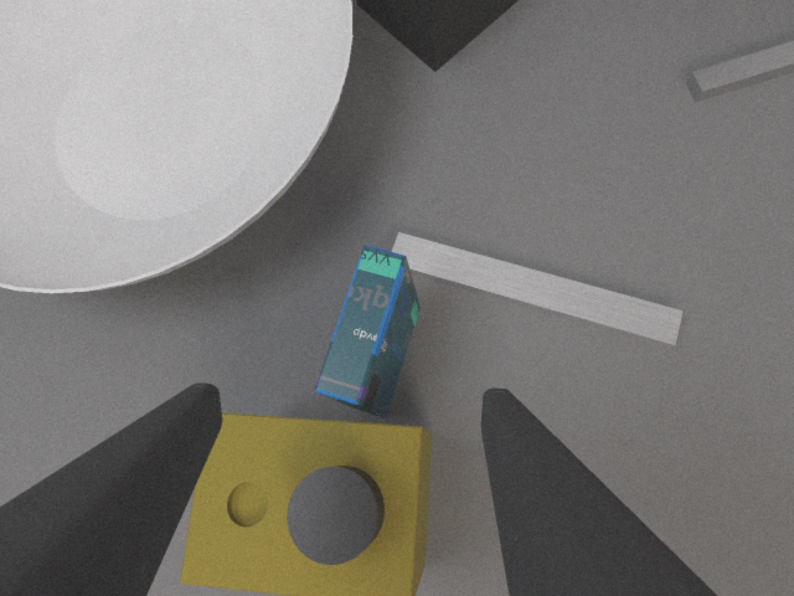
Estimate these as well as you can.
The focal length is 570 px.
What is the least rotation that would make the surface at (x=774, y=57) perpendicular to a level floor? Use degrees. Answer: 90°
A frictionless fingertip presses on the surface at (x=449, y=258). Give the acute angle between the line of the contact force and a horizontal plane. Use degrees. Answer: 90°
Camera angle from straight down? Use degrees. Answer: 17°
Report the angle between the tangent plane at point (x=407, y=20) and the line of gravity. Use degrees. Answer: 0°
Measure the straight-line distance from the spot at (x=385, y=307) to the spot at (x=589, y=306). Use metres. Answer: 0.09 m
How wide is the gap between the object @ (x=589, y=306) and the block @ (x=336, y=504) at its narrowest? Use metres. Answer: 0.06 m
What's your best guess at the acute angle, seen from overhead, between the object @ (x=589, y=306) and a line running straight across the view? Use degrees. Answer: 19°
